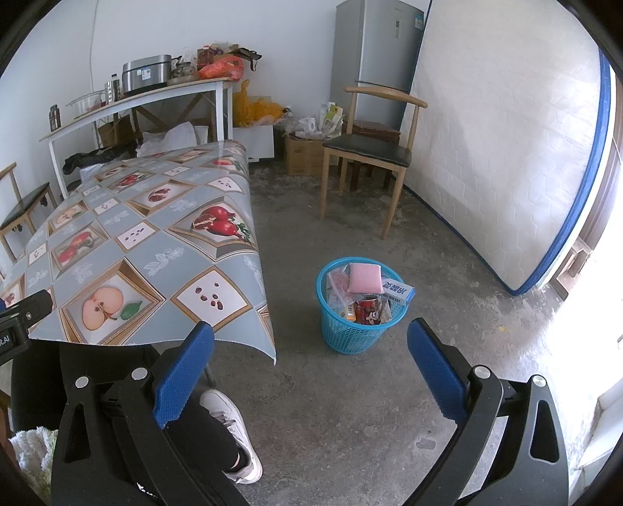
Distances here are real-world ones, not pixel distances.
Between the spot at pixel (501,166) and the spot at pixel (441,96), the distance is 0.68 m.
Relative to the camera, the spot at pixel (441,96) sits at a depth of 1.15 m.
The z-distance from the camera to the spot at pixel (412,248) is 1.13 m.
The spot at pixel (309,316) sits 0.80 m from the camera.
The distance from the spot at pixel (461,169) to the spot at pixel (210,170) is 1.35 m.
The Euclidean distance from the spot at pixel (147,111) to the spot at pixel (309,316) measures 2.08 m.
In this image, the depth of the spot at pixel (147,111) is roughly 1.41 m.
